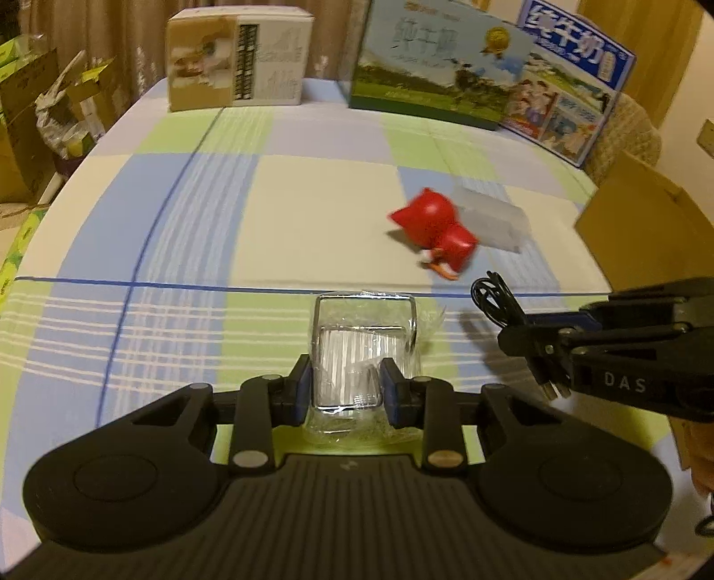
The translucent plastic container located at x=496, y=219 sits 27.1 centimeters from the camera.
Looking at point x=197, y=71 and point x=511, y=325, the camera sits closer to point x=511, y=325.
From the lens, point x=508, y=184 is about 38.5 centimeters away.
Straight-line distance, the translucent plastic container located at x=496, y=219 to point x=197, y=71: 38.1 centimeters.
The image puts point x=427, y=207 at a depth of 24.6 centimeters.
